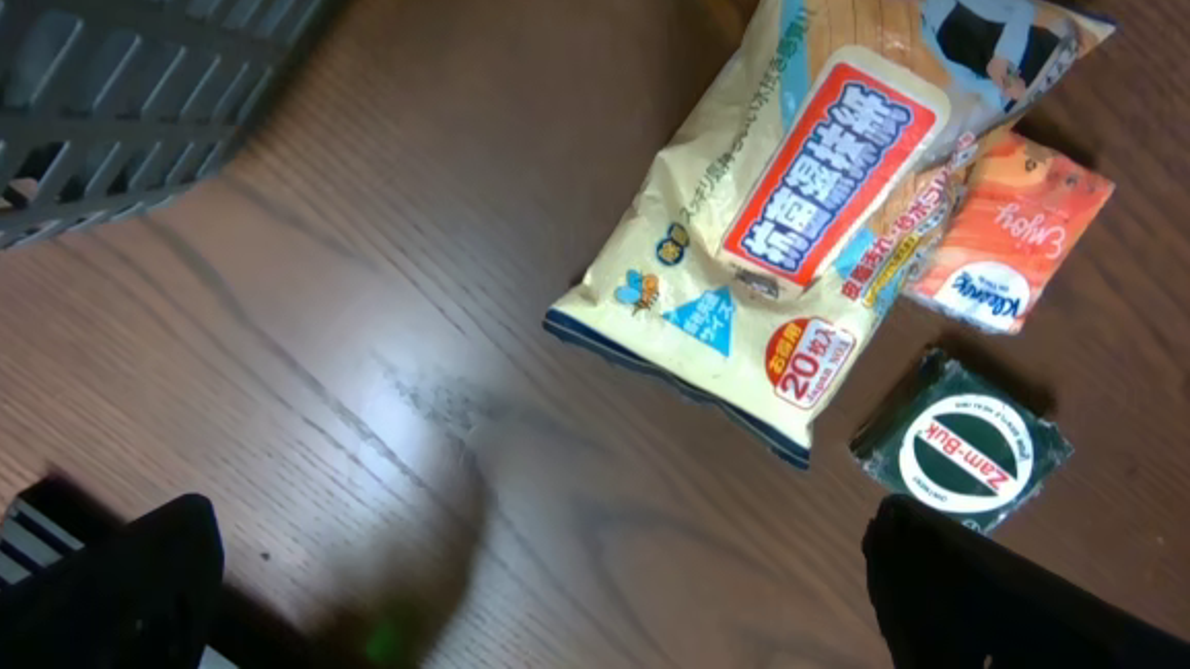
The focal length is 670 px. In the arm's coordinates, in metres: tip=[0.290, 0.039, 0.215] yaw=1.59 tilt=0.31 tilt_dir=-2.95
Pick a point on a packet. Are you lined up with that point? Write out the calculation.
Packet: pixel (1036, 196)
Spot straight below the gripper: (557, 311)
Error right in the image ~ 0.190 m
Error up in the image ~ 0.052 m
Image right, in the arm's axes = (cos(yaw), sin(yaw)) = (cos(1.59), sin(1.59)) = (-0.019, 1.000)
Image up, in the arm's axes = (-sin(yaw), cos(yaw)) = (-1.000, -0.019)
Move = error right * image right + error up * image up = 0.190 * (-0.019, 1.000) + 0.052 * (-1.000, -0.019) = (-0.056, 0.189) m
New position = tip + move = (0.290, 0.039) + (-0.056, 0.189) = (0.234, 0.228) m
Length of the move = sqrt((-0.056)**2 + 0.189**2) = 0.197 m
Lined up (within 0.02 m)? 0.197 >= 0.02, so no
